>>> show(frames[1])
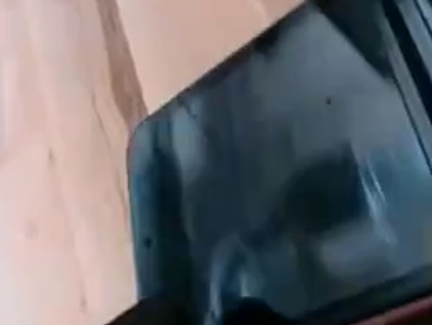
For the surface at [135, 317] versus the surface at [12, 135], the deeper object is the surface at [12, 135].
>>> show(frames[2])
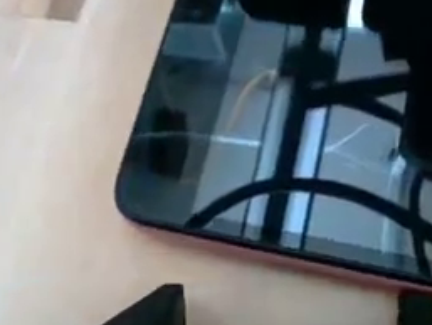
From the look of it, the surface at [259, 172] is 115 mm from the camera.
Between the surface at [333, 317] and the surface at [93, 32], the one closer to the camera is the surface at [333, 317].
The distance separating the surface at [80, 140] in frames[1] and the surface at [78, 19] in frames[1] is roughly 46 mm.
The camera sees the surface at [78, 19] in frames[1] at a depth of 201 mm.
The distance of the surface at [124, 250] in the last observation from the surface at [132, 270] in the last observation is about 5 mm.
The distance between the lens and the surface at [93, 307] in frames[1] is 165 mm.
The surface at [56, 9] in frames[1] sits 211 mm from the camera.
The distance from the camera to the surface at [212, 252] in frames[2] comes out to 118 mm.
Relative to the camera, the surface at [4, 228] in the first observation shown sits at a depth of 204 mm.
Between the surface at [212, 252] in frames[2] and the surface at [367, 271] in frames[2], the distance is 33 mm.
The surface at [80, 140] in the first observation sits 186 mm from the camera.
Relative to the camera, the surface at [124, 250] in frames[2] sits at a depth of 122 mm.
